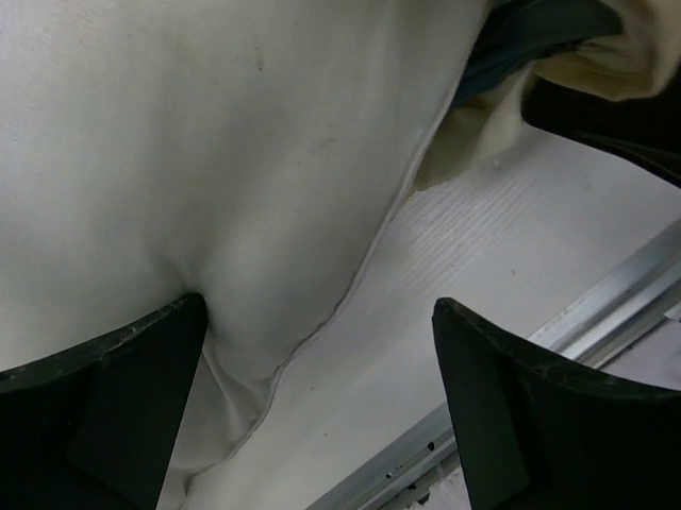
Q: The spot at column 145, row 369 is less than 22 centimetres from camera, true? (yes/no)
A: Yes
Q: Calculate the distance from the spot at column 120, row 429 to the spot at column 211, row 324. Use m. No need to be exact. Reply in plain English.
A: The distance from the spot at column 120, row 429 to the spot at column 211, row 324 is 0.06 metres.
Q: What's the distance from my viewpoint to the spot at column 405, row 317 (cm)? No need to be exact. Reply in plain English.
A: Looking through the camera, the spot at column 405, row 317 is about 27 centimetres away.
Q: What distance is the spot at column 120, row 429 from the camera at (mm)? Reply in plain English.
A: Along the camera's viewing axis, the spot at column 120, row 429 is 94 millimetres out.
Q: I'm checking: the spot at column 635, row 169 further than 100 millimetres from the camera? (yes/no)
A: Yes
